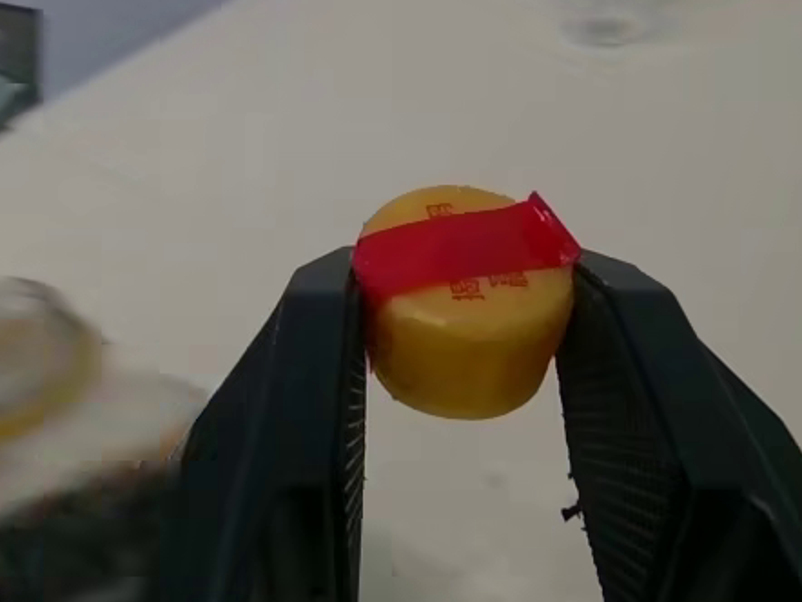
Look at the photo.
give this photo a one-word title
gripped
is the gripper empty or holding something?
holding something
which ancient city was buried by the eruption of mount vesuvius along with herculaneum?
pompeii
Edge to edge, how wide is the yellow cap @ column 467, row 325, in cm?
2.4
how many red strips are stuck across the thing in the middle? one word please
one
